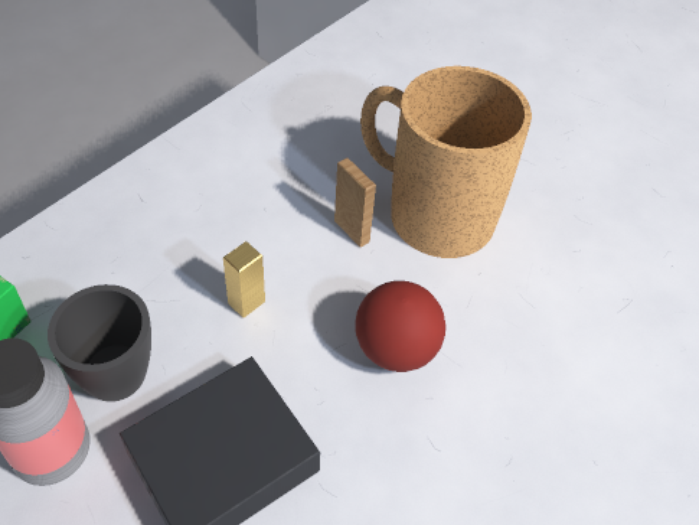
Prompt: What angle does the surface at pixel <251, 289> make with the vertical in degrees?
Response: 0°

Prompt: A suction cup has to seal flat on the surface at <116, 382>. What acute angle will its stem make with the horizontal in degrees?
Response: 9°

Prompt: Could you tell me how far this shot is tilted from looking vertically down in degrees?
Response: 36°

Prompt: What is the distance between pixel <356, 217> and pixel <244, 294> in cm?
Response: 9.2 cm

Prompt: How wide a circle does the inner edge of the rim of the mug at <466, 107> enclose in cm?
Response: 6.9 cm

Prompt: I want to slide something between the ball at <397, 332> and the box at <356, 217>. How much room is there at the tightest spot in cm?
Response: 5.2 cm

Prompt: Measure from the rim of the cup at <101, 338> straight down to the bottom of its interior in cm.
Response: 4.7 cm

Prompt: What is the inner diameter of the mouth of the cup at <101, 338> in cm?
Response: 4.7 cm

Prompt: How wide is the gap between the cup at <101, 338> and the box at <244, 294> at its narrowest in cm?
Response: 5.3 cm

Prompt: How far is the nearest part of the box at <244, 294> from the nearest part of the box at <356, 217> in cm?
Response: 7.6 cm

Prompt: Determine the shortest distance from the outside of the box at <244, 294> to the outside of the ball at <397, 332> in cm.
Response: 6.1 cm

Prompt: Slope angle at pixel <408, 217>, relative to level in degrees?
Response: 87°

